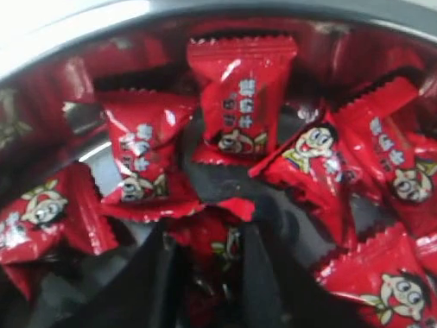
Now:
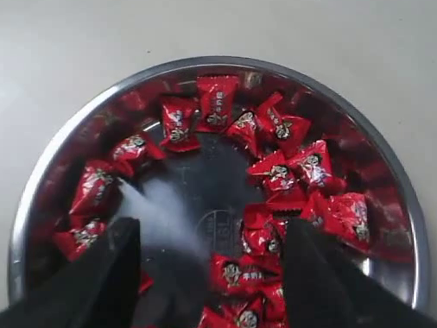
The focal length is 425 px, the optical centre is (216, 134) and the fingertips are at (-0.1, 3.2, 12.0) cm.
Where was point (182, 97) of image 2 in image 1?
[156, 88]
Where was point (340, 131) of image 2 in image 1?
out of view
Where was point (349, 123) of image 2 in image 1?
out of view
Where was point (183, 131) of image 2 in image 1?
[151, 182]
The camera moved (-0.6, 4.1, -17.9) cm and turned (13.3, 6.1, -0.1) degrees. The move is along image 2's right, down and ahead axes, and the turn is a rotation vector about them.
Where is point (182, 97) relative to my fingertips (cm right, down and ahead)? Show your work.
In image 1: (156, 88)
Lens distortion: small
Corrected for the turn = (156, 88) rotated by (-13.3, -6.1, 0.1) degrees = (109, 187)
Shift in y = 187 − 97 = 90 px
Pixels from centre = 187 − 134 = 53 px
Depth = (focal length × move down − pixels from centre × move ahead) / shift = (425 × 4.1 − 53 × (-17.9)) / 90 = (1742.5 − (-948.7)) / 90 = 2691.2 / 90 = 29.9 cm
Right of the camera = (x − centre x) × depth / focal length = (182 − 216) × 29.9 / 425 = -2.4 cm
Down from the camera = (y − centre y) × depth / focal length = (97 − 134) × 29.9 / 425 = -2.6 cm
Offset = (right, down, depth) − fingertips = (-2.4, -2.6, 29.9) − (-0.1, 3.2, 12.0) = (-2.3, -5.8, 17.9) cm
If I closed now, would that point be between the fingertips? no
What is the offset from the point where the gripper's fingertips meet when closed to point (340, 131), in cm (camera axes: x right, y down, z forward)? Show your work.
In image 1: out of view, so can't triangulate
Depth by eye ≈ 28.6 cm
Right of the camera = (x − centre x) × depth / focal length = (340 − 216) × 28.6 / 425 = 8.3 cm
Down from the camera = (y − centre y) × depth / focal length = (131 − 134) × 28.6 / 425 = -0.2 cm
Offset = (right, down, depth) − fingertips = (8.3, -0.2, 28.6) − (-0.1, 3.2, 12.0) = (8.4, -3.4, 16.6) cm
If I closed now, would that point be between the fingertips? no
